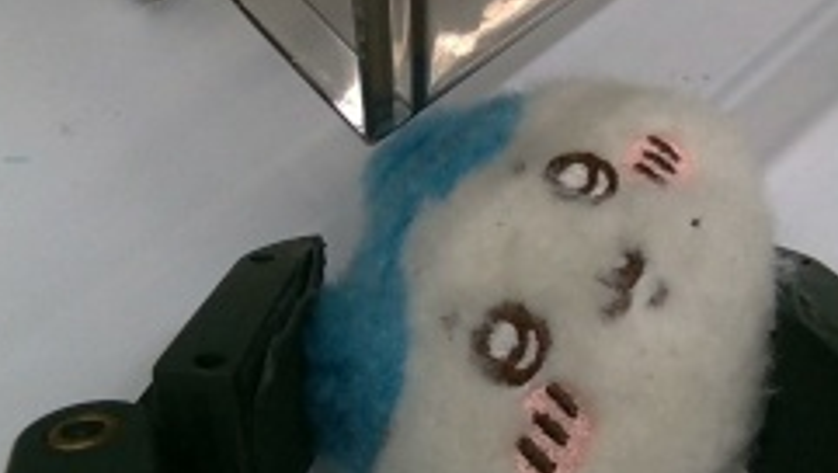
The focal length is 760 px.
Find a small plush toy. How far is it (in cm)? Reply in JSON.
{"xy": [540, 325], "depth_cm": 6.7}
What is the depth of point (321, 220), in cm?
11.5
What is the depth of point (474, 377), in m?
0.067
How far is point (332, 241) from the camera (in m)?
0.114
